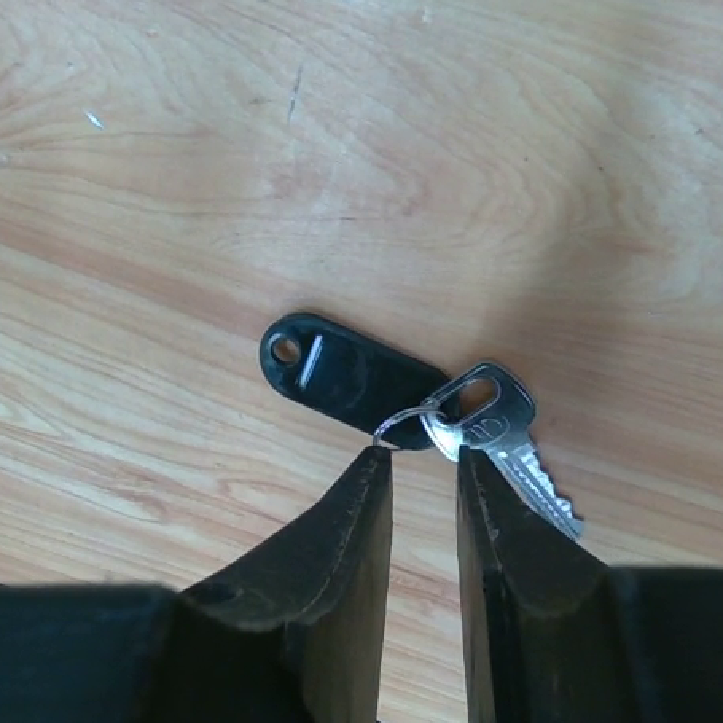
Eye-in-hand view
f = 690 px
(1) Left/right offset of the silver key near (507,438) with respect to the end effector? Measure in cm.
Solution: 2.5 centimeters right, more or less.
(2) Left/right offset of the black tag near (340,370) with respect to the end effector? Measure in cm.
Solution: 1.4 centimeters left, more or less.
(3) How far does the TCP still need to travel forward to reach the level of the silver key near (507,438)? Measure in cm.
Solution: 0.9 centimeters more.
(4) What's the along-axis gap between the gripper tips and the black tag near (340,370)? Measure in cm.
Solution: Close to 2.1 centimeters.
